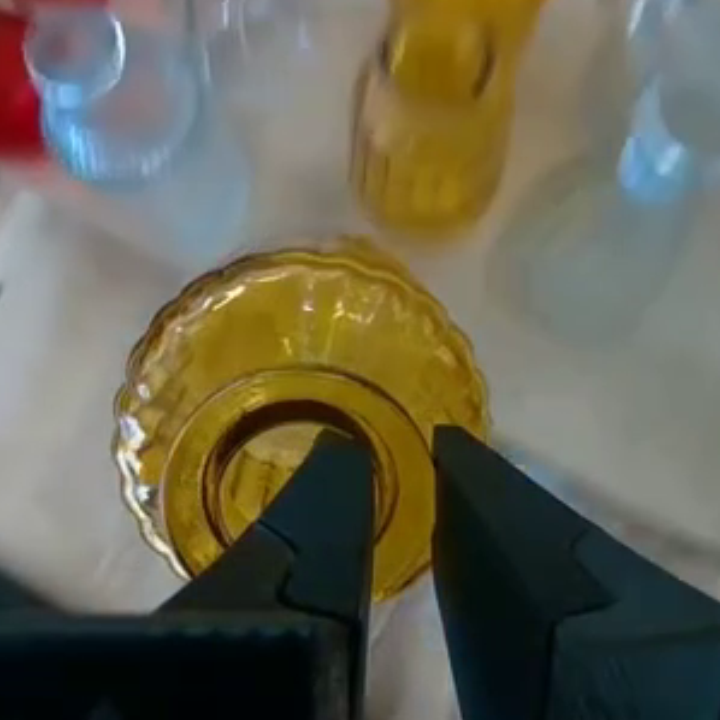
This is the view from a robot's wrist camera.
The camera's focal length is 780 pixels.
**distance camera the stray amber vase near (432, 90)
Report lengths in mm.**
approx. 246 mm

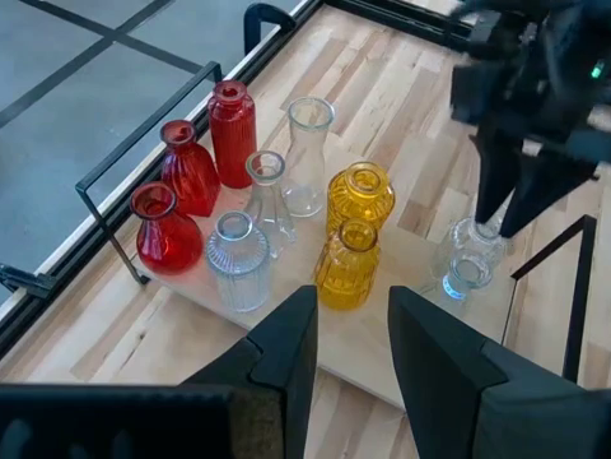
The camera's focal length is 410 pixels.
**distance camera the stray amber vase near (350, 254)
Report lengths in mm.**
approx. 374 mm

